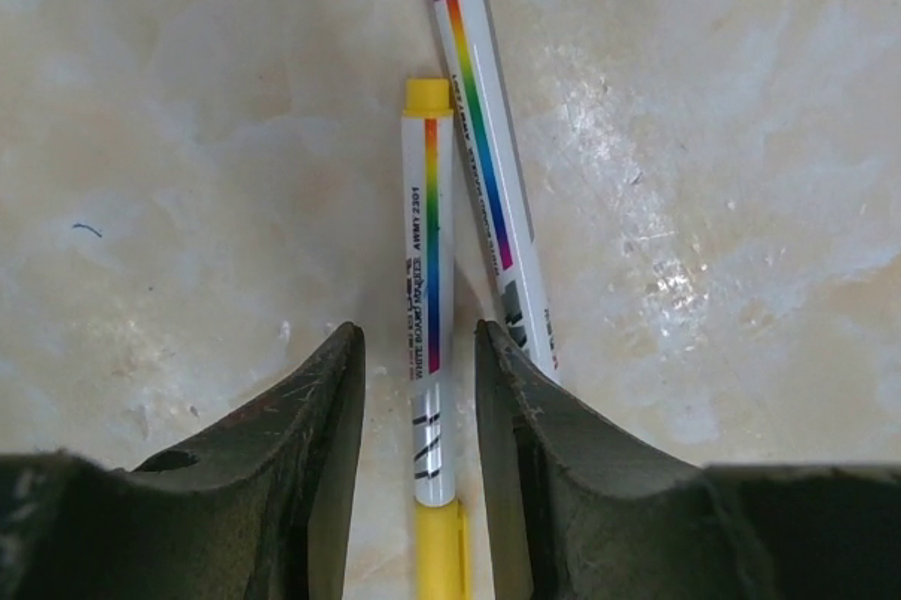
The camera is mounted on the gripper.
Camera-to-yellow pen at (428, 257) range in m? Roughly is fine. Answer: 0.14
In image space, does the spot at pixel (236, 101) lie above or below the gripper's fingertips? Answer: above
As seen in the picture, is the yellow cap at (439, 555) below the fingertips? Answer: yes
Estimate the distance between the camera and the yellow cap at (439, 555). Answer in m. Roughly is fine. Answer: 0.16
